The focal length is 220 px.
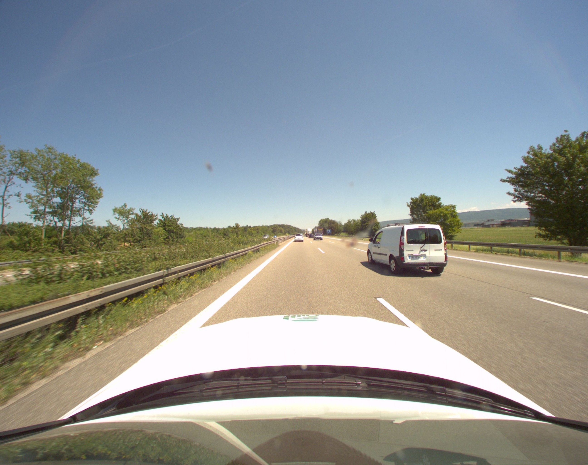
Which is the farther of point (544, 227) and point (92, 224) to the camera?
point (92, 224)

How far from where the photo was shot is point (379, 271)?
854cm

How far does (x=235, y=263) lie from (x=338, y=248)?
13.0 metres

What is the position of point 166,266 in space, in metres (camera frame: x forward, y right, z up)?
(5.71, -3.42, -0.89)

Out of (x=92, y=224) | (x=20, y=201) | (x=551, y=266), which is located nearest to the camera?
(x=551, y=266)

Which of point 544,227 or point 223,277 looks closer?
point 223,277

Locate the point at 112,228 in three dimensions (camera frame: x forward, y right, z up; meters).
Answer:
(33.79, -28.50, 0.40)

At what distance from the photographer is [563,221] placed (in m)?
14.4

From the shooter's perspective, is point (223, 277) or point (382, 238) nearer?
point (223, 277)

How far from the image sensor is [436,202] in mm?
32198

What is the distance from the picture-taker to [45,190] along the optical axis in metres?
25.7

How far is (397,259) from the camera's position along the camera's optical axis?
25.4 feet

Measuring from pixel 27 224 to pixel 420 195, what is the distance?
47.7 metres

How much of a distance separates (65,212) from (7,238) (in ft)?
16.1

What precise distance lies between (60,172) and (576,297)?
1589 inches

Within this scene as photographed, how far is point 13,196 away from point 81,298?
27.6m

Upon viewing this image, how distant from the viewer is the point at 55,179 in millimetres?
26427

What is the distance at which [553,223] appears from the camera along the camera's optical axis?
14.6 meters

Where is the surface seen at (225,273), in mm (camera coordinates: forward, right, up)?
(8283, -2749, -1572)

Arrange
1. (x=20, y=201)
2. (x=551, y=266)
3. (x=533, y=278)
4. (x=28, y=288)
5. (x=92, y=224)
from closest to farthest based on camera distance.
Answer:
(x=28, y=288) < (x=533, y=278) < (x=551, y=266) < (x=20, y=201) < (x=92, y=224)

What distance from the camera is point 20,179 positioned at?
63.1 feet

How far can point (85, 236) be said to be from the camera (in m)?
26.2

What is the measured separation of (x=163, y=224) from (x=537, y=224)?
5045 cm
